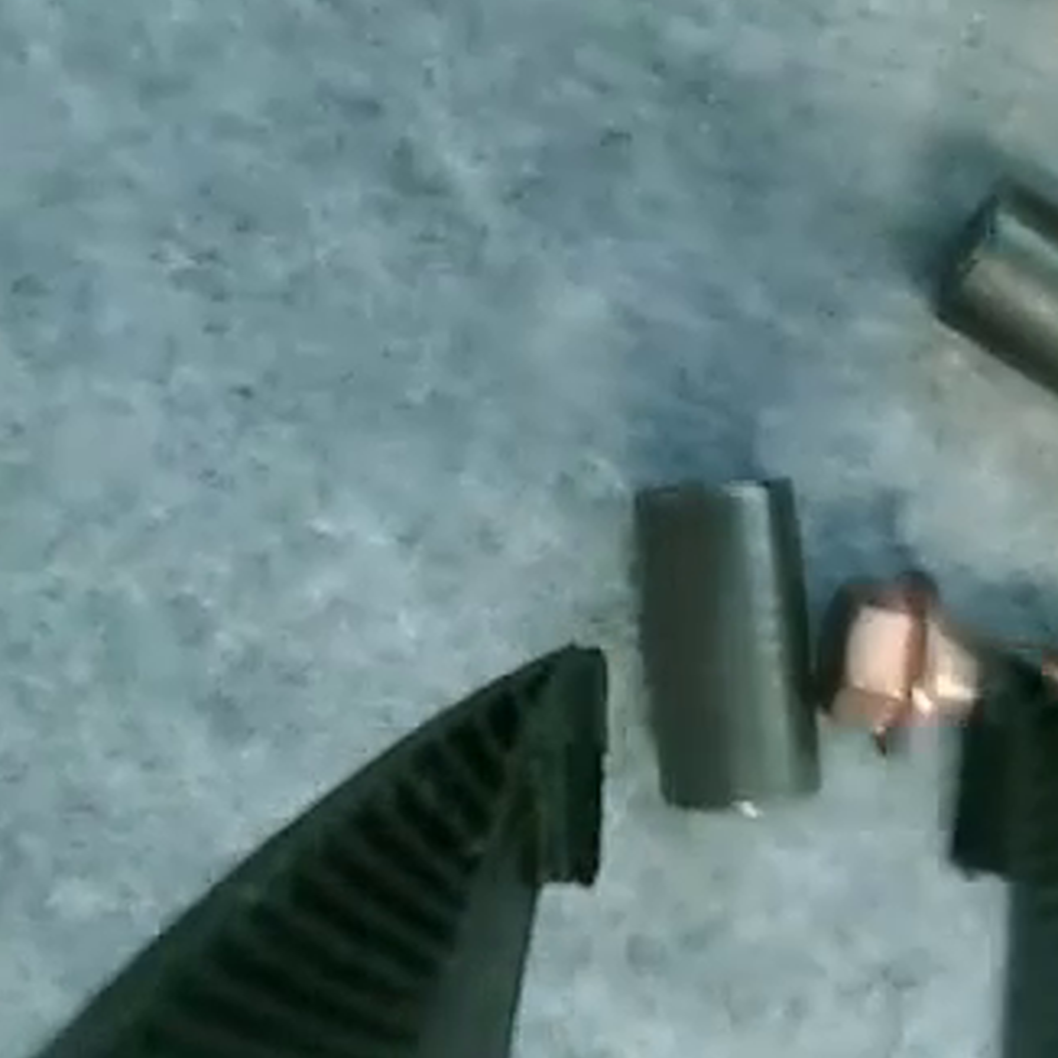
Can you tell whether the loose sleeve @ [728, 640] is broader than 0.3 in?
Yes.
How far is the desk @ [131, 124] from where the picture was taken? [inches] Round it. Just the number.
6
